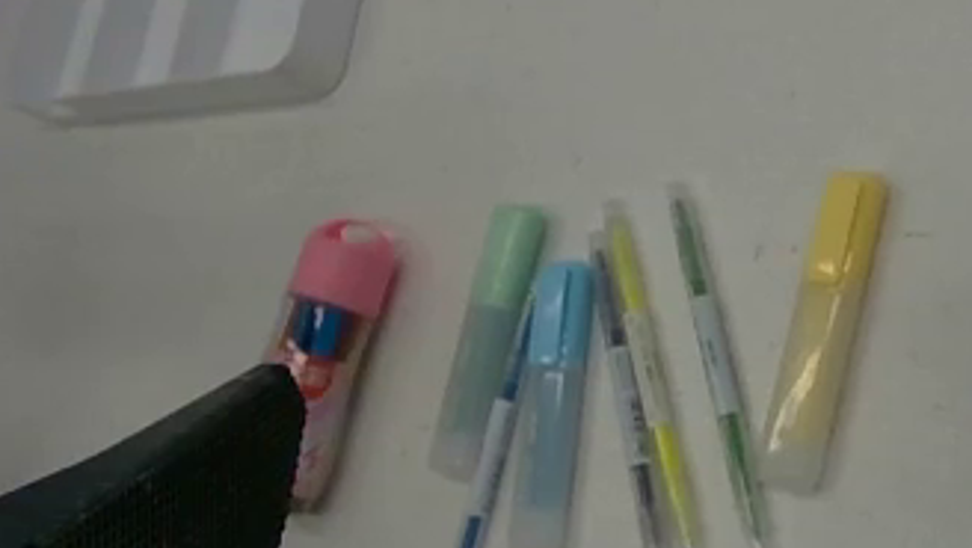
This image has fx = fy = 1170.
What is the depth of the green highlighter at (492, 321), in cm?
50.1
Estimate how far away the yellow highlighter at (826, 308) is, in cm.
42.7
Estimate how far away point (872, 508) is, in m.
0.403
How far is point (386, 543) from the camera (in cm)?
50.3
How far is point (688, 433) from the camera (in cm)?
44.7
